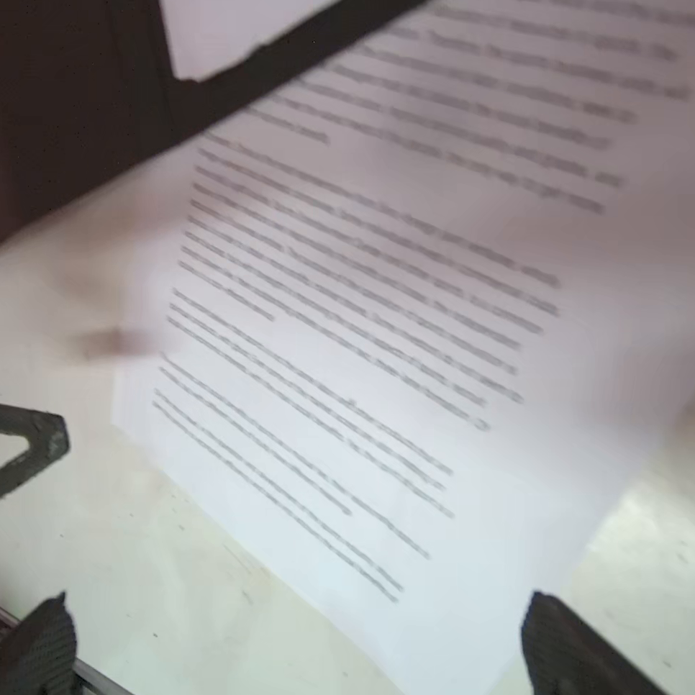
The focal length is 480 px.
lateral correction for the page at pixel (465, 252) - Right.
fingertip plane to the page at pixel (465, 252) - 7.8 cm.
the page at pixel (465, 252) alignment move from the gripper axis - Right: 5.2 cm, up: 4.7 cm.
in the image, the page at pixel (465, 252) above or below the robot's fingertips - Above.
